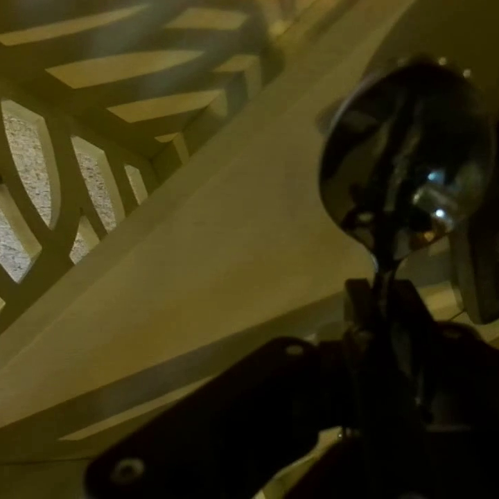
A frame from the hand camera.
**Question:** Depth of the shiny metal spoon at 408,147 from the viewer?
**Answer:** about 12.7 centimetres

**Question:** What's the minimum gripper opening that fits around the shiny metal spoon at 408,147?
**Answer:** about 4.8 centimetres

